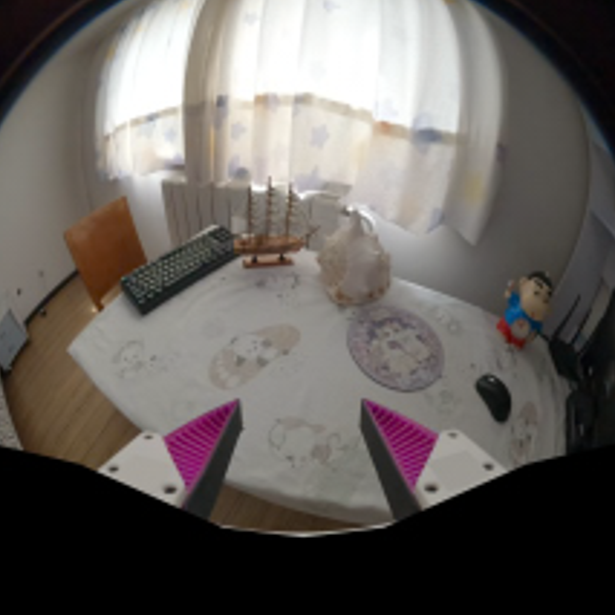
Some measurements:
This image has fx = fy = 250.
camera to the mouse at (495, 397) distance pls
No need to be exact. 39 cm
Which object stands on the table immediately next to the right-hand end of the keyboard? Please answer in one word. Ship
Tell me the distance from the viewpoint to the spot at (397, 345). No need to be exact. 51 cm
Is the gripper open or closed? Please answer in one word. Open
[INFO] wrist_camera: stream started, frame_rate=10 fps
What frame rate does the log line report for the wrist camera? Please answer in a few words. 10 fps
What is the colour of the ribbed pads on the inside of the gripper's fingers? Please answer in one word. Magenta
